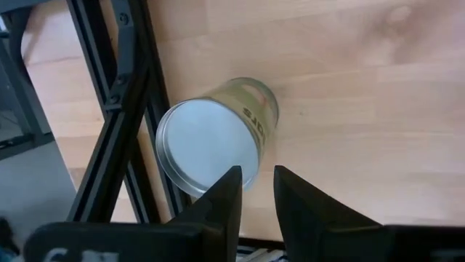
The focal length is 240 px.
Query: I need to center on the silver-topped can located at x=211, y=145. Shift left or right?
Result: Left.
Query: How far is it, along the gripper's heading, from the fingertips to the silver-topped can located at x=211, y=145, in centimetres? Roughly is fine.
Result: About 4 centimetres.
